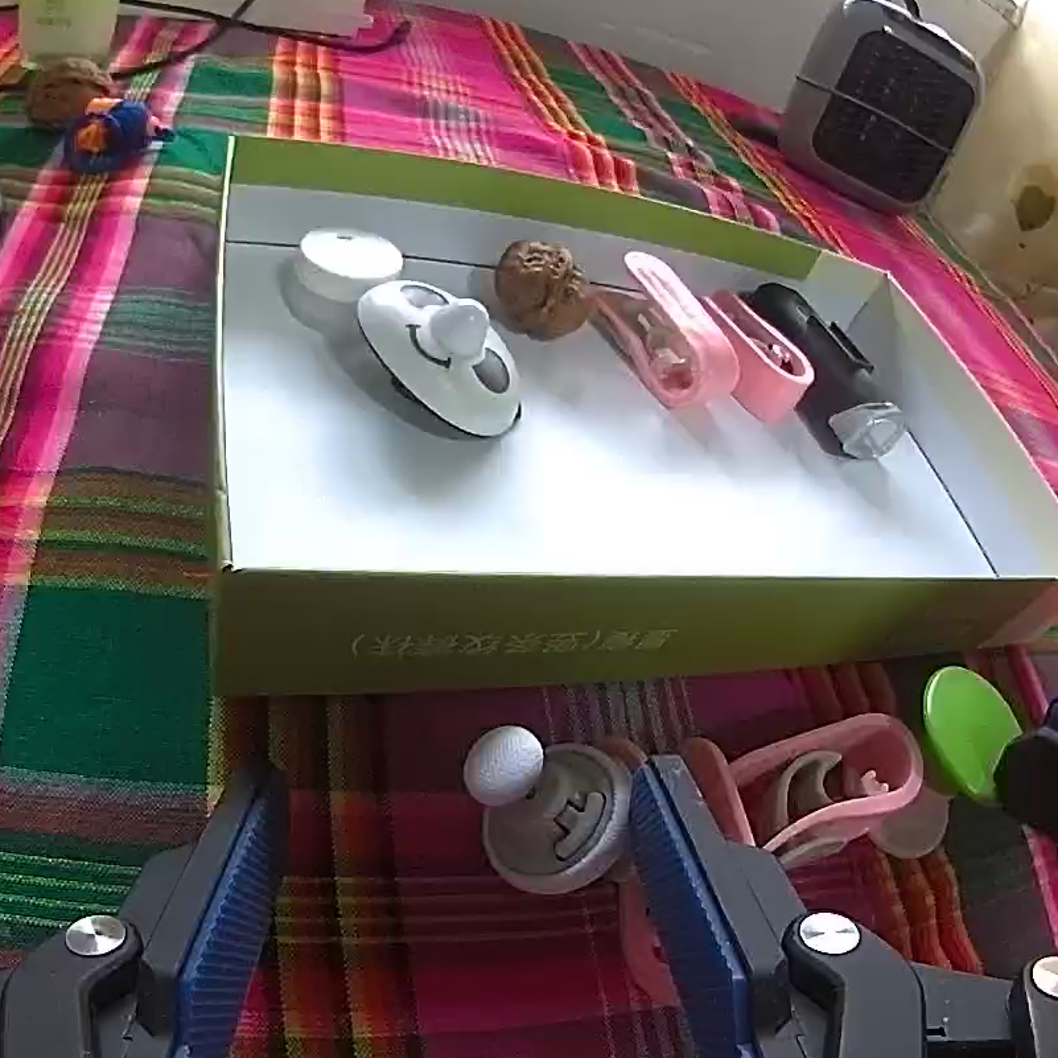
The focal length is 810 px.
> Would cropping away the right half of this picture keep the white round cap @ (337,264) in view?
Yes
> Interpolating halfway from the walnut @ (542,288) toward the white round cap @ (337,264), is the new point to the right or left of where you started?
Left
